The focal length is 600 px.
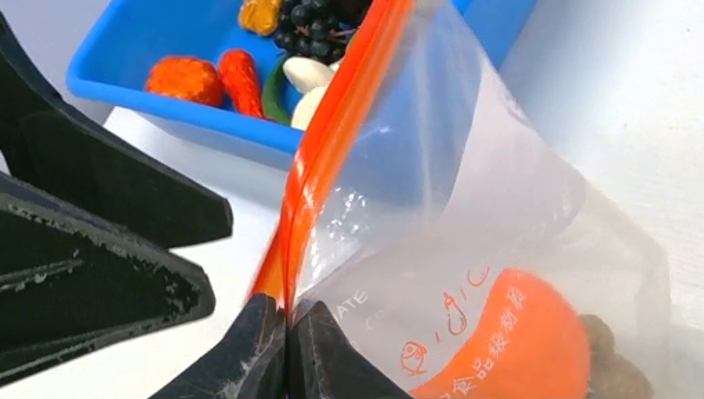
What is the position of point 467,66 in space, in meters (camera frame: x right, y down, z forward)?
(0.032, -0.037, 0.176)

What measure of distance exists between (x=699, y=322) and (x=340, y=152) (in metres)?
0.28

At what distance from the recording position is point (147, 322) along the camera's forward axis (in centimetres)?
15.5

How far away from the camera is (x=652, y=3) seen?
1.499 ft

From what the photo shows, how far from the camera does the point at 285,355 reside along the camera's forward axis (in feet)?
0.40

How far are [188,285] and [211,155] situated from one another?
0.46 metres

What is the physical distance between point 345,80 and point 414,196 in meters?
0.04

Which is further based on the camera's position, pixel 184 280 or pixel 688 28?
pixel 688 28

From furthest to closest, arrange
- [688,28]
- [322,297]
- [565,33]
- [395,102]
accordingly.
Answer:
[565,33] → [688,28] → [395,102] → [322,297]

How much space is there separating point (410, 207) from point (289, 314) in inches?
1.96

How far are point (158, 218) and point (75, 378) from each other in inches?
15.67

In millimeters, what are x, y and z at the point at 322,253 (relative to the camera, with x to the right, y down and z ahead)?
(-7, 12, 136)

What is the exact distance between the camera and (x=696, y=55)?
42.1 centimetres

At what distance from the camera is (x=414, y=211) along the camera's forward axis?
0.530ft

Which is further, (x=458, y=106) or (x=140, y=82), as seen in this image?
(x=140, y=82)

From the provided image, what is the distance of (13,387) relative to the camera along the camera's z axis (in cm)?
56.4

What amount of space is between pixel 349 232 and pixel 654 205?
0.988 ft

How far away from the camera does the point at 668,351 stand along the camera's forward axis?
13.19 inches

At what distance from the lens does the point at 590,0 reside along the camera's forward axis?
0.48m

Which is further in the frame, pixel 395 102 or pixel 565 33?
pixel 565 33

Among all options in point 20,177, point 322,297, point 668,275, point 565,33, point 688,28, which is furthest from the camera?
point 565,33

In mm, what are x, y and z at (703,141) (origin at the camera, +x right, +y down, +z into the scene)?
(215, -35, 389)

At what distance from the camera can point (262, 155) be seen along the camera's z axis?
504 mm
